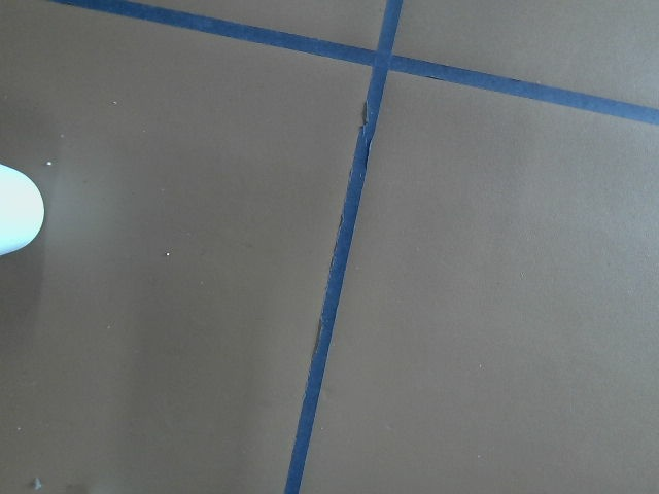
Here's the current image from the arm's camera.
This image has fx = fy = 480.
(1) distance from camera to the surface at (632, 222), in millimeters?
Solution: 322
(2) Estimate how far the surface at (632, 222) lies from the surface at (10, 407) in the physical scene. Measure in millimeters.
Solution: 448
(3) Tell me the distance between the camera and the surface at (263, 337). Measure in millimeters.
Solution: 328
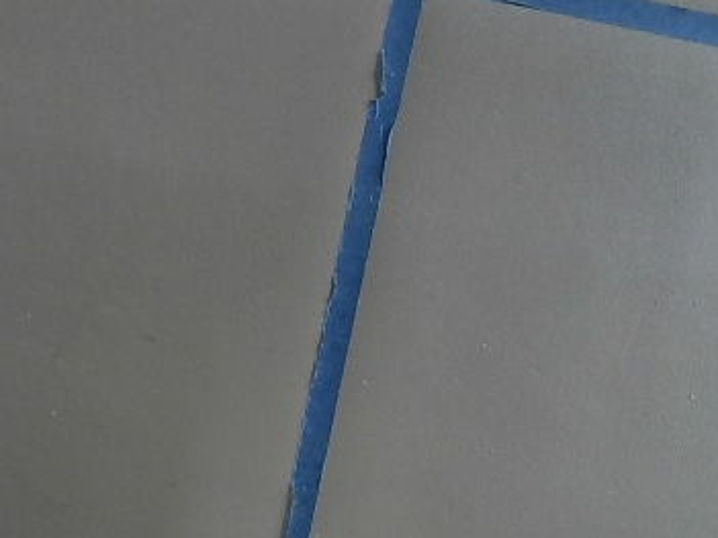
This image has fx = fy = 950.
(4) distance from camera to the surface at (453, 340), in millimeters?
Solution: 324
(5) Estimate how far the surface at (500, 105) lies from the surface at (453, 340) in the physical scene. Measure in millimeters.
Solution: 81
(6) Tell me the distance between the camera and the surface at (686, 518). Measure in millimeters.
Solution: 327
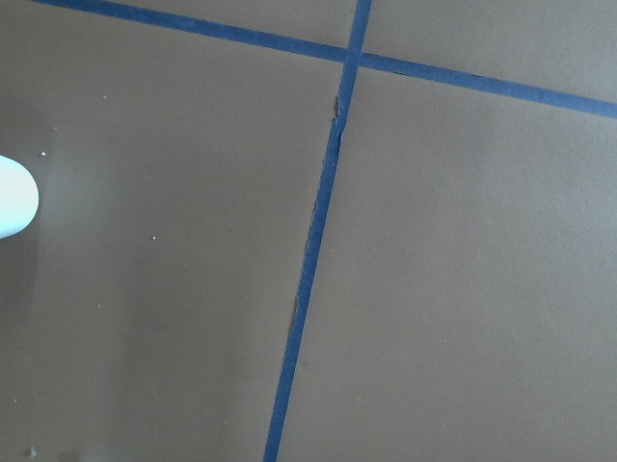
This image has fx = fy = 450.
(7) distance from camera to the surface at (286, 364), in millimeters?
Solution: 332
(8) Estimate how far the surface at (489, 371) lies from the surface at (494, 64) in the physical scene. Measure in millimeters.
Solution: 224
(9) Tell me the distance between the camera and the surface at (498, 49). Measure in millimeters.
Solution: 318
